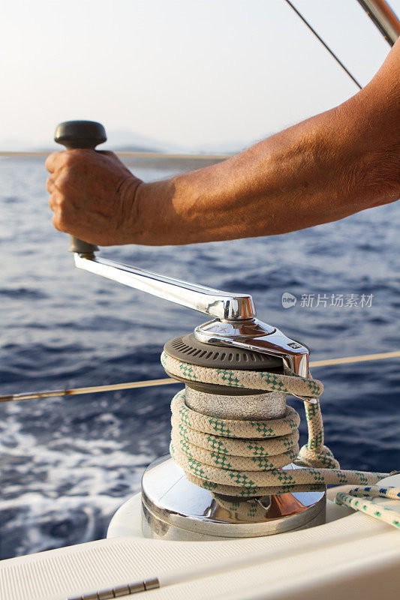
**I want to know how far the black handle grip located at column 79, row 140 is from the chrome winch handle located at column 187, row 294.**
about 21.9 centimeters

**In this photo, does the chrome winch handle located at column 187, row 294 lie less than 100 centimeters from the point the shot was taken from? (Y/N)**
Y

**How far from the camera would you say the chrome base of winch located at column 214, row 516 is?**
about 77.2 centimeters

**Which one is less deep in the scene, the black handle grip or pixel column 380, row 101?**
pixel column 380, row 101

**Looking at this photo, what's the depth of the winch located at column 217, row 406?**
about 80.0 centimeters

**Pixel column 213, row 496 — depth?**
about 79.4 centimeters

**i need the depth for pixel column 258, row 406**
about 79.4 centimeters

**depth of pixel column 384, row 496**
about 77.2 centimeters

